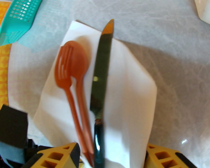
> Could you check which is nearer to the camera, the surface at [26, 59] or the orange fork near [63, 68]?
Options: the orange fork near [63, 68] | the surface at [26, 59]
the orange fork near [63, 68]
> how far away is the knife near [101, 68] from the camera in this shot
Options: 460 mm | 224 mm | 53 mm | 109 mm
109 mm
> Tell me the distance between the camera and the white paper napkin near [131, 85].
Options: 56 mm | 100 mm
100 mm
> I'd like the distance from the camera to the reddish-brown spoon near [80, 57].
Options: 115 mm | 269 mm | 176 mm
115 mm
